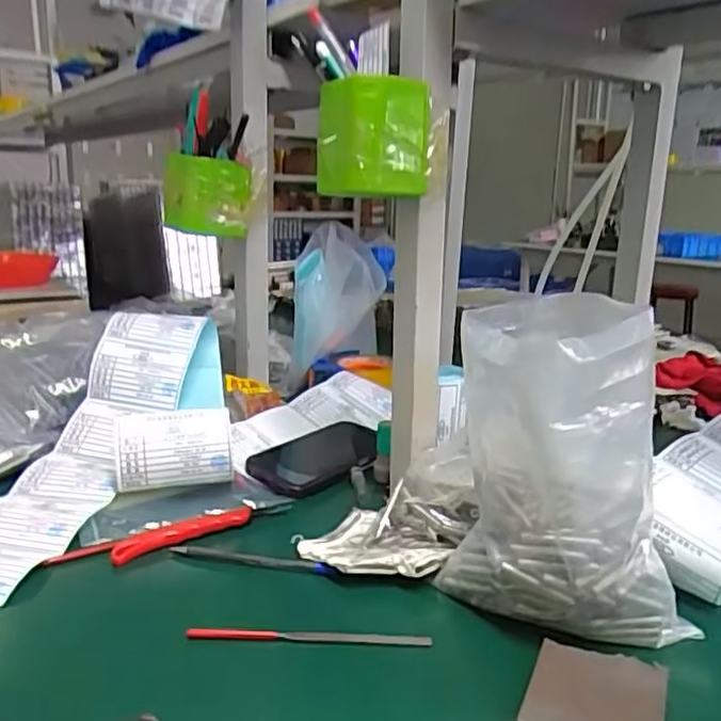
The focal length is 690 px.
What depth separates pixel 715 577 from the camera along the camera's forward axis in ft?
1.578

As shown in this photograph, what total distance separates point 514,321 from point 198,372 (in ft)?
1.510

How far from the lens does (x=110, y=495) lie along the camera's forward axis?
2.059ft

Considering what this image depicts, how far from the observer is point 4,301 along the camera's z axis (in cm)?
133.8

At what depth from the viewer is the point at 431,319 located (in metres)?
0.645

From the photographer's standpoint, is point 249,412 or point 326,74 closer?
point 326,74

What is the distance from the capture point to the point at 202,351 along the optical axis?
2.714 ft

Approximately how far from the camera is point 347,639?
454mm

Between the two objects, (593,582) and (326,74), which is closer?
(593,582)

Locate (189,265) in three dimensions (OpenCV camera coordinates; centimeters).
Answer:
(-52.9, -29.5, 212.2)

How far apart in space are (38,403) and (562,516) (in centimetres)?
56.8

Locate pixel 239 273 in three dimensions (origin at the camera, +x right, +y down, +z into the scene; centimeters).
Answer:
(-36.4, -26.1, 206.4)

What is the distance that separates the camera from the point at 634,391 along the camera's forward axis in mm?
421

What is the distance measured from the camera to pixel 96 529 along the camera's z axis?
57.9 cm

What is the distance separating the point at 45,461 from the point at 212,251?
1428mm

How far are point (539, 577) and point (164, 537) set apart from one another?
0.306m

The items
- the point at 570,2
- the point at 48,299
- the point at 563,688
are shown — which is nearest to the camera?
the point at 563,688

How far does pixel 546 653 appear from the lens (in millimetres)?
412

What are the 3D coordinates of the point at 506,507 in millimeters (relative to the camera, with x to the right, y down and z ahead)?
(97, 97, 455)

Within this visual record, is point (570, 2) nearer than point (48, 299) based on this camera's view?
Yes

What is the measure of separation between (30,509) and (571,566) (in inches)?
18.05

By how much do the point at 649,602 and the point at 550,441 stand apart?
135mm

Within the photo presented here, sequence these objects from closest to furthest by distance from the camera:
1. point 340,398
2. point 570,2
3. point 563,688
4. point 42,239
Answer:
1. point 563,688
2. point 570,2
3. point 340,398
4. point 42,239
